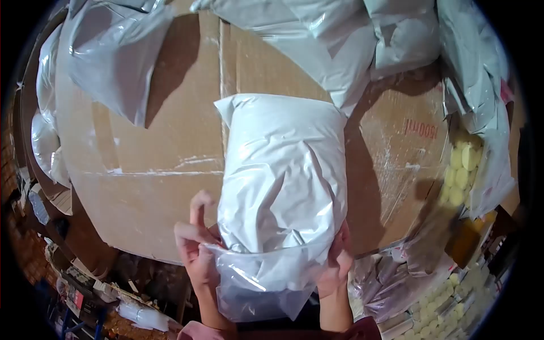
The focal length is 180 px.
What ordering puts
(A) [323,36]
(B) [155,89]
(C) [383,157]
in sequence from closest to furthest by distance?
(A) [323,36] → (B) [155,89] → (C) [383,157]

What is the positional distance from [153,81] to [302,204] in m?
0.23

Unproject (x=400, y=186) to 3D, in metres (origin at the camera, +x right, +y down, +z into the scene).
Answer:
(0.277, 0.039, 0.278)

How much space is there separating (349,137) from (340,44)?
0.14 meters

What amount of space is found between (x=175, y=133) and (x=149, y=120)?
0.05 metres

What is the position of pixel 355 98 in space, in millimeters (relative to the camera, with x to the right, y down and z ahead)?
(114, -87, 188)

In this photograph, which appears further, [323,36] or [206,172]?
[206,172]

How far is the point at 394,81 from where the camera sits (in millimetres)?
189

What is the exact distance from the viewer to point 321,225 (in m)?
0.15

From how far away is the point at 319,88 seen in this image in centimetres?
19.9

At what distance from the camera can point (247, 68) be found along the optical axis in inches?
7.28

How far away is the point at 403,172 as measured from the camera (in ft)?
0.86

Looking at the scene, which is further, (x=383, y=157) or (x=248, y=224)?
(x=383, y=157)

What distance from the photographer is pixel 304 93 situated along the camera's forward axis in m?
0.20

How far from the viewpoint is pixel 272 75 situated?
0.19 meters

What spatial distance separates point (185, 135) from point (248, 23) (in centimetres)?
16.0

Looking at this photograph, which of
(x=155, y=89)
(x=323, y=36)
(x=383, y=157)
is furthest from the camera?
(x=383, y=157)

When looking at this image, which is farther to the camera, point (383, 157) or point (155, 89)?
point (383, 157)

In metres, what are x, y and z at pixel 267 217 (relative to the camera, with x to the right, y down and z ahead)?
(0.002, 0.044, 0.148)

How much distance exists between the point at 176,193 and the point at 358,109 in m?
0.30

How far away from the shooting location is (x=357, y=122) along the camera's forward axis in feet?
0.72

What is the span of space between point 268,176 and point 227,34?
17.6 cm

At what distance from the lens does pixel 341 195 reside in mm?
159
